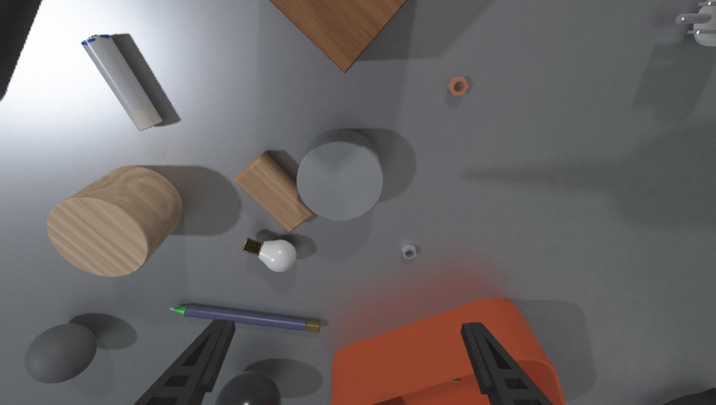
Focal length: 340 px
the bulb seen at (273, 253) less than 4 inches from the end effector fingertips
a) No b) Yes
a
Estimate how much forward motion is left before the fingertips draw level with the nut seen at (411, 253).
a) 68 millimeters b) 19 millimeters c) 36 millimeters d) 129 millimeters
d
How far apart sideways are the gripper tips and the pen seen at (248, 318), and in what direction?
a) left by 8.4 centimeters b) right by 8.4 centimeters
a
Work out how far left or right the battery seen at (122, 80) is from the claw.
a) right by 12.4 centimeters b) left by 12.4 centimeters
b
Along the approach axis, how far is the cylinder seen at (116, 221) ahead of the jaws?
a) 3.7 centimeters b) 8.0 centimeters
b
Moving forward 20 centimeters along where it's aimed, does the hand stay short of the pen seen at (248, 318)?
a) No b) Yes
a
